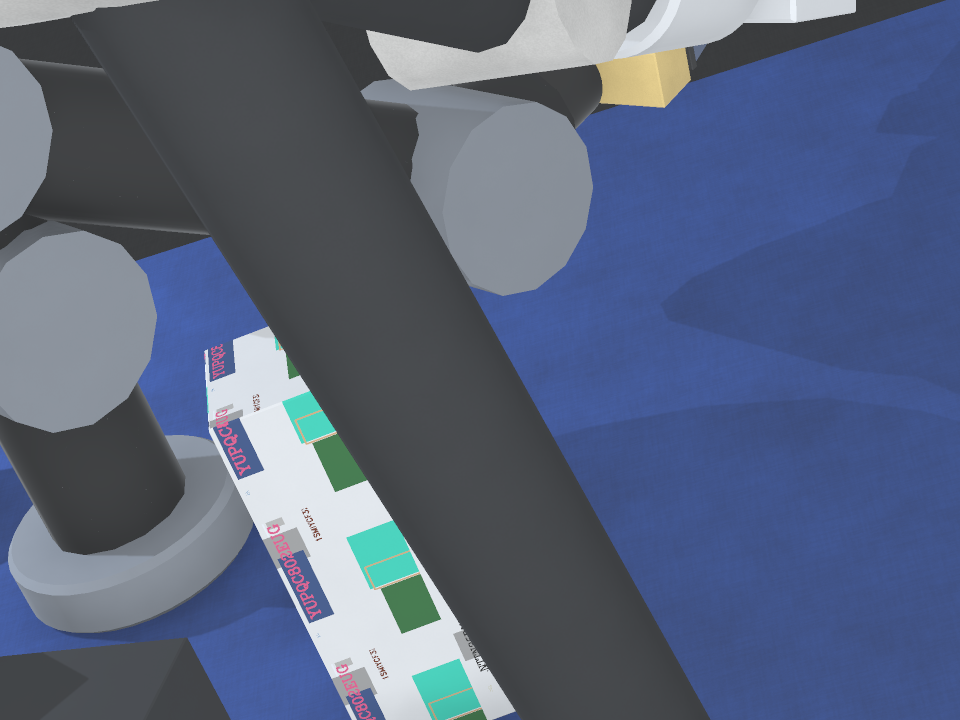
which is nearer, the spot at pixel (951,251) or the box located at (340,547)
box located at (340,547)
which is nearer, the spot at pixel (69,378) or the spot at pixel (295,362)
spot at pixel (295,362)
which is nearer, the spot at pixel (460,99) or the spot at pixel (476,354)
spot at pixel (476,354)
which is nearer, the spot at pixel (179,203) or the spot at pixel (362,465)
spot at pixel (362,465)
